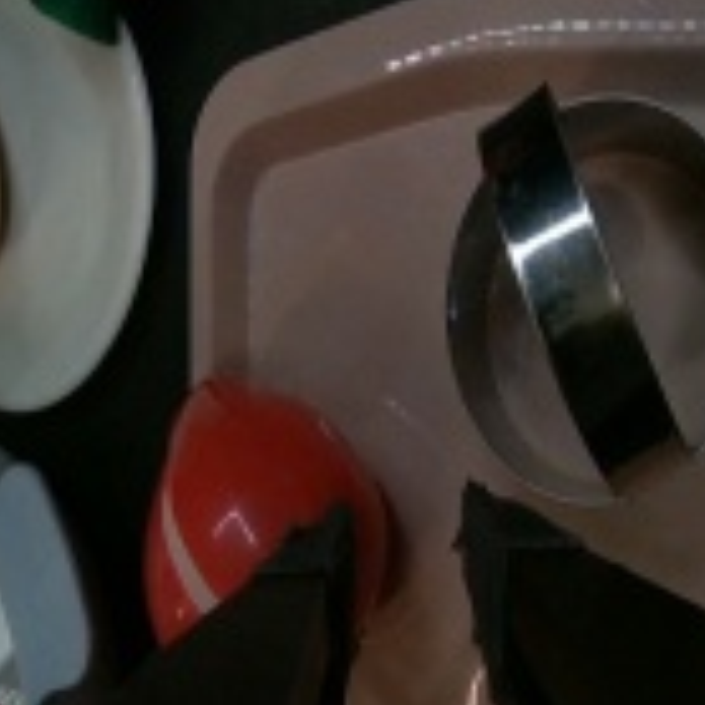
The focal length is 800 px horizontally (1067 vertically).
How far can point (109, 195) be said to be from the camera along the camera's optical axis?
23.5 centimetres

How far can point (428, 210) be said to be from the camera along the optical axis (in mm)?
207

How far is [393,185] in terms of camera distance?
0.693 feet

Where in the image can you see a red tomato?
[245, 504]

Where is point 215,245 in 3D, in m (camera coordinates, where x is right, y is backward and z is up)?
(-0.037, -0.220, 0.021)

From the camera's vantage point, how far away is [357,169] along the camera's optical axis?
0.215m

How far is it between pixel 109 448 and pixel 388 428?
0.309 ft

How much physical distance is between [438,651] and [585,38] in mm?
118

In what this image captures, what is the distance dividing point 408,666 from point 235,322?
85 millimetres

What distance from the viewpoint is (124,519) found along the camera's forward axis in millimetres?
248

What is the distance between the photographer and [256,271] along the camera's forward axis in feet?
0.741

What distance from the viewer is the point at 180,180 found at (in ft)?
0.772

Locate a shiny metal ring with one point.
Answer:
(606,276)

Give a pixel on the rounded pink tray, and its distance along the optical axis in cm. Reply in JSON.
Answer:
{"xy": [327, 200], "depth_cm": 21.8}

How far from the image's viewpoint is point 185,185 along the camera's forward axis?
0.770 feet

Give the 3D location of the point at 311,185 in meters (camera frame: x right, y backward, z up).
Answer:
(-0.011, -0.220, 0.034)

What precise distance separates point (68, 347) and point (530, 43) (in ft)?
0.484
